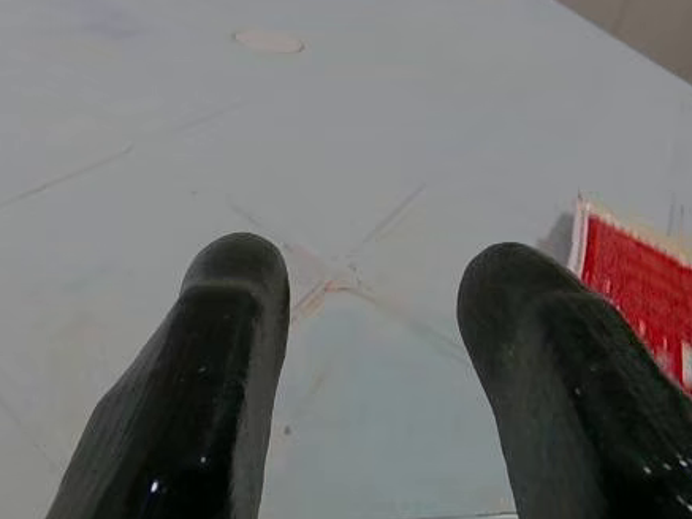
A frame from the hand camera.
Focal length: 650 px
Of the spot at pixel (21,32) and the cardboard at (673,306), which is a longer way from the camera? Answer in a sentence.
Answer: For the spot at pixel (21,32) versus the cardboard at (673,306), the deeper object is the spot at pixel (21,32).
The spot at pixel (501,135) closer than 210mm to the lens? Answer yes or no.
Answer: no
Checking: how far is the cardboard at (673,306) from the spot at pixel (559,108)? Answer in a sentence.
Answer: The real-world distance between the cardboard at (673,306) and the spot at pixel (559,108) is approximately 231mm.
